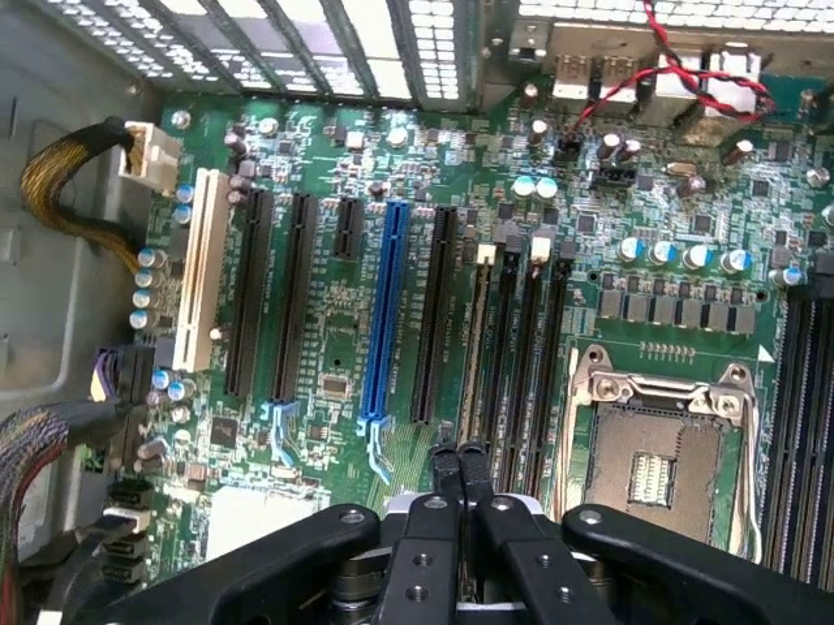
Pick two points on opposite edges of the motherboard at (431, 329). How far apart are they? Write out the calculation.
True span ≈ 27.6 cm
Edge pixels: (137, 339), (787, 318)
Span in pixels = sqrt((787 - 137)^2 + (339 - 318)^2) = 650 px
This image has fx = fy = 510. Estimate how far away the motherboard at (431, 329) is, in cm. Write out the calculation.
Depth = focal length * true span / span in pixels = 510 * 27.6 / 650 = 21.7 cm
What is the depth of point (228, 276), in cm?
22.7
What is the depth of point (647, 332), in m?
0.208
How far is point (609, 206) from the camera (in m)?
0.211
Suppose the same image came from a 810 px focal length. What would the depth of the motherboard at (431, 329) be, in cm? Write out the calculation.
Depth = focal length * true span / span in pixels = 810 * 27.6 / 650 = 34.4 cm
